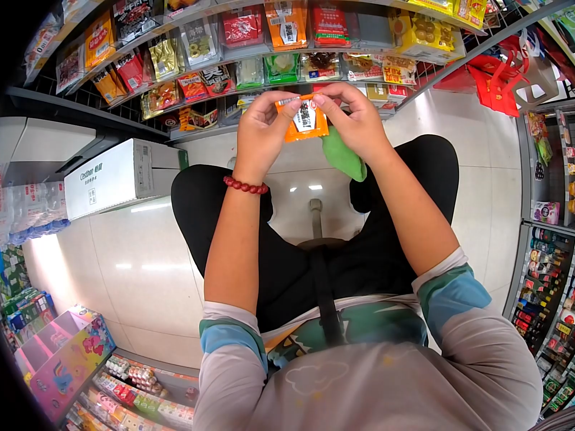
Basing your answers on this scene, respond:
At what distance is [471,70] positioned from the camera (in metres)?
0.476

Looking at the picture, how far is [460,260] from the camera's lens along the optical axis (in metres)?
0.273

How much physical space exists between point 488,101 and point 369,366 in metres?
0.931

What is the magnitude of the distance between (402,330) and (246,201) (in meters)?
0.355

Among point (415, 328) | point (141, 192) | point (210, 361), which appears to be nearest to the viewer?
point (210, 361)

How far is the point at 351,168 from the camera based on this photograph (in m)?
0.343

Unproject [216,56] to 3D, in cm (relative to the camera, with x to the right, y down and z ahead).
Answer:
(-16.9, -33.9, 36.8)

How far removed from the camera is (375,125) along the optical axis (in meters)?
0.275

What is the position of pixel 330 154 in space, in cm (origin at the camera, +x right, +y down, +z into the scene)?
(6.9, -10.1, 34.8)

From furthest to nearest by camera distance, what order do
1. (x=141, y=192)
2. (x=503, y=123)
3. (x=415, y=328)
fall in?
1. (x=503, y=123)
2. (x=141, y=192)
3. (x=415, y=328)

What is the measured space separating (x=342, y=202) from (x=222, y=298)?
66.4 cm

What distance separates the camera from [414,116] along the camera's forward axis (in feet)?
2.693

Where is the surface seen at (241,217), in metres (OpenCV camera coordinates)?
(-0.066, 0.002, 0.313)

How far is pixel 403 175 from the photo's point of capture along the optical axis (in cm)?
28.9

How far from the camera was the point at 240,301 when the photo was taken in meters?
0.329

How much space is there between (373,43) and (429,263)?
17.71 inches

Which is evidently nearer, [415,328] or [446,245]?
[446,245]

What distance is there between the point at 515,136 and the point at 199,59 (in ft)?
5.756

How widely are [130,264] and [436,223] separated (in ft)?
4.392

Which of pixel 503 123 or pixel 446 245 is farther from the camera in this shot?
pixel 503 123

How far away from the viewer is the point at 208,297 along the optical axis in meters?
0.333

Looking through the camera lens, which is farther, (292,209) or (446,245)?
(292,209)

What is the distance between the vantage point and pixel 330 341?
33.0 centimetres
